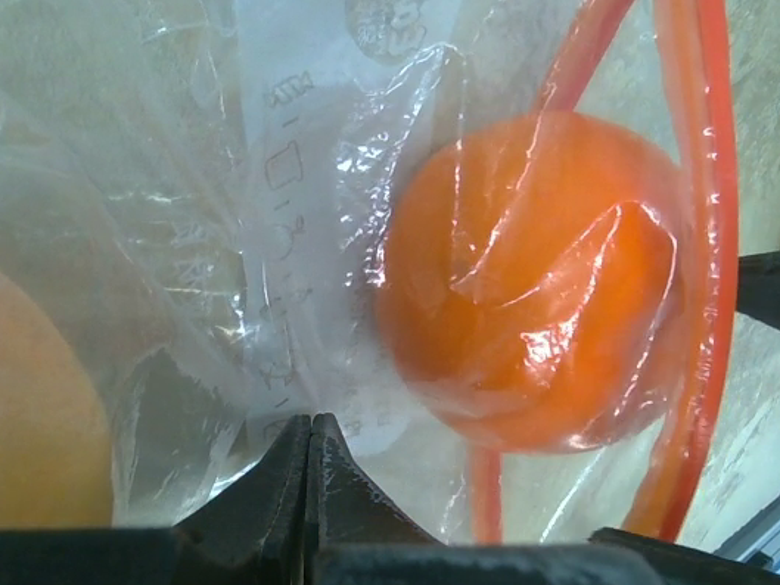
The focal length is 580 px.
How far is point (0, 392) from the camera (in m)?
0.107
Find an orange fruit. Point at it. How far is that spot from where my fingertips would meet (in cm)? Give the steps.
Where the fingertips would meet: at (312, 425), depth ≈ 14.8 cm
Orange fruit: at (528, 298), depth ≈ 11.6 cm
Ahead = object depth - fingertip depth = 11.6 - 14.8 = -3.2 cm
Right of the fingertips ≈ 4.6 cm
Down from the fingertips ≈ -3.1 cm
Straight-line distance = sqrt(ahead^2 + right^2 + down^2) = sqrt((-3.2)^2 + 4.6^2 + (-3.1)^2) = 6.4 cm
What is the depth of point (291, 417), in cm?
14.3
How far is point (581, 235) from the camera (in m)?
0.115
